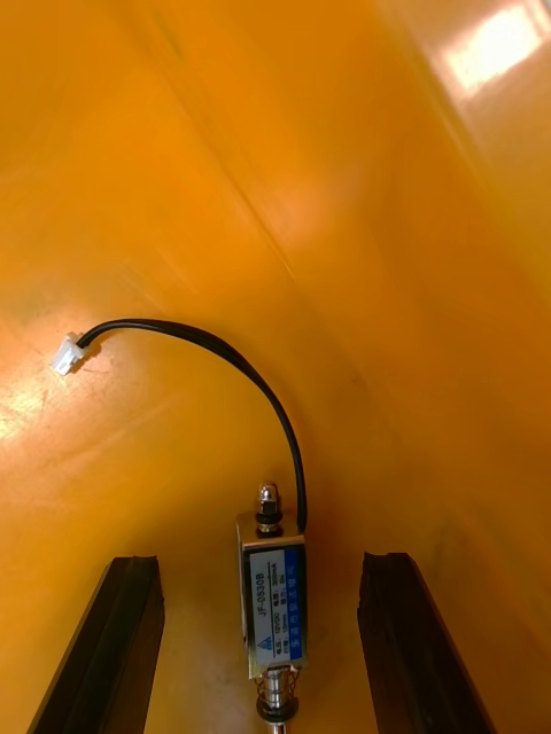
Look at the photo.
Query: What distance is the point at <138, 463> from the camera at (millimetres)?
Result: 104mm.
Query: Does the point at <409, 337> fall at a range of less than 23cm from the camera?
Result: Yes.
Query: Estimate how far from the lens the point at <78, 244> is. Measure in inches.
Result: 4.0in.
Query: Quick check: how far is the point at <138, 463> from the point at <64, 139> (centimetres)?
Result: 7.5cm.
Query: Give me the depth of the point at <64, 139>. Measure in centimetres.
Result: 10.0cm.
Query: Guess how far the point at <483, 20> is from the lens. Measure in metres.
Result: 0.113m.
